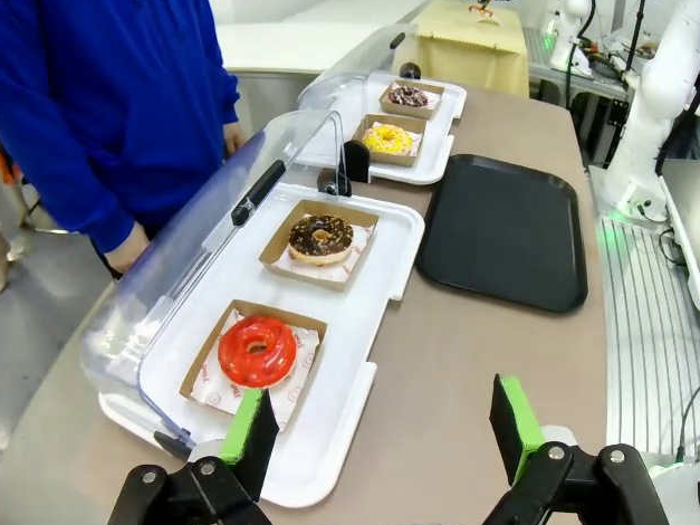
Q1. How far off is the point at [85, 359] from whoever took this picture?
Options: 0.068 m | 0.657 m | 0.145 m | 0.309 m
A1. 0.309 m

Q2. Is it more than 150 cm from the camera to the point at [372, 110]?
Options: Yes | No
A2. No

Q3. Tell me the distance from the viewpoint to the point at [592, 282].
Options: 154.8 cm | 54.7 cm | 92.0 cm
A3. 54.7 cm

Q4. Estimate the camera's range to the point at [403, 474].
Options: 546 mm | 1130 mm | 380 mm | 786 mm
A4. 380 mm

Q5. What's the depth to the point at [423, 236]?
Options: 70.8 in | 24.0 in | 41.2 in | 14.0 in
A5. 24.0 in

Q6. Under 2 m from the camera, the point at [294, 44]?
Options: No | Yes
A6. Yes

